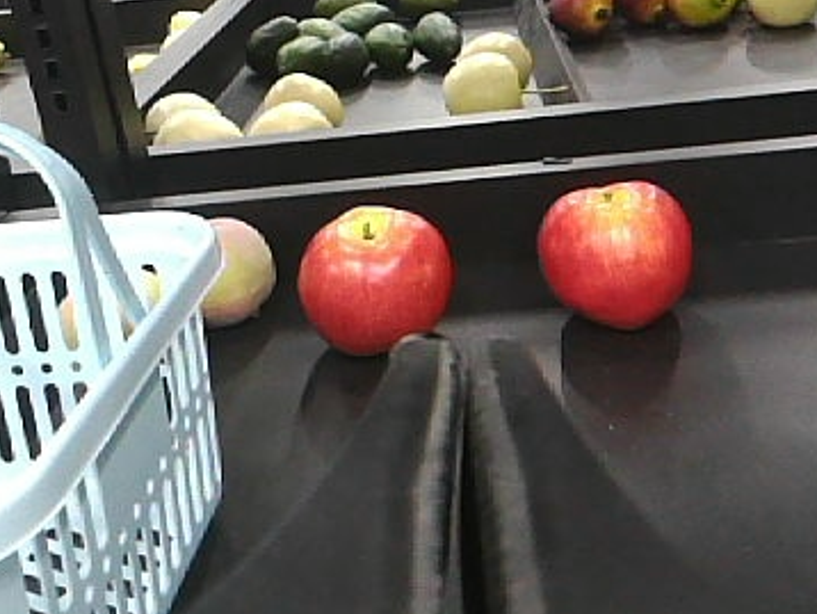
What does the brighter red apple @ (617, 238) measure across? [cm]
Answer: Maybe 9.2 cm.
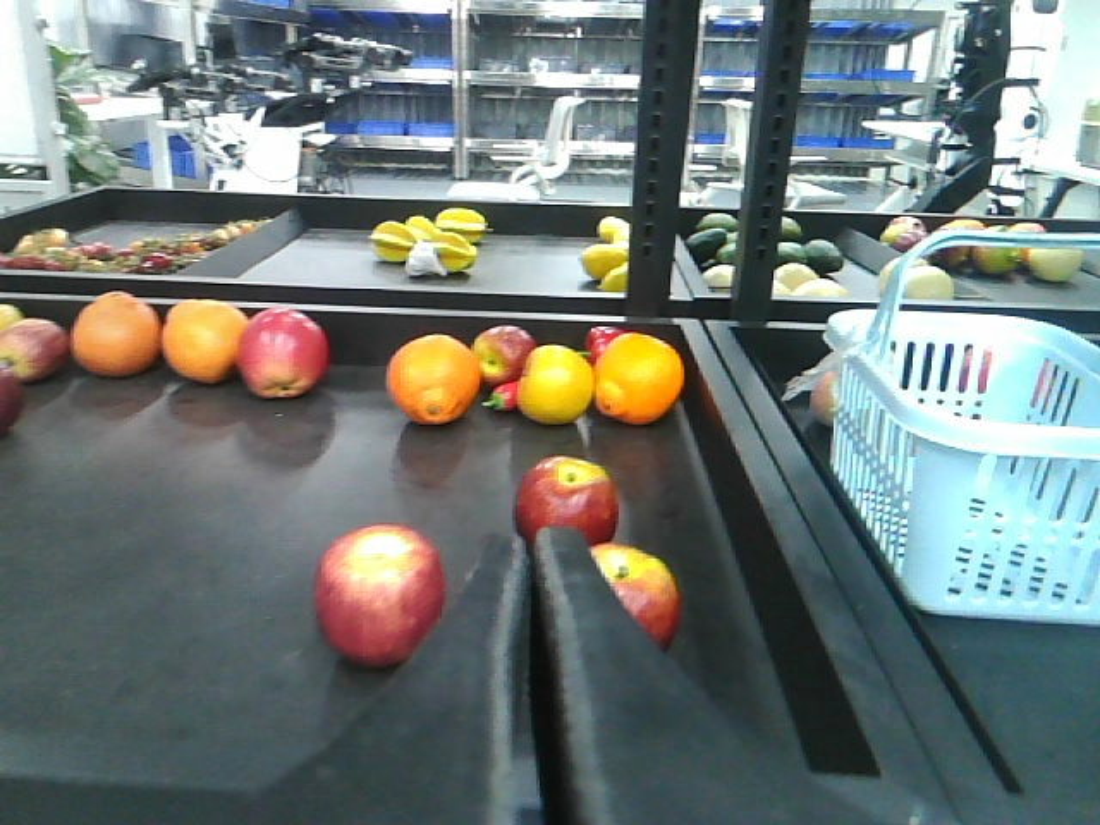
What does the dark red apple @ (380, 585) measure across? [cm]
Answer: Maybe 7.6 cm.
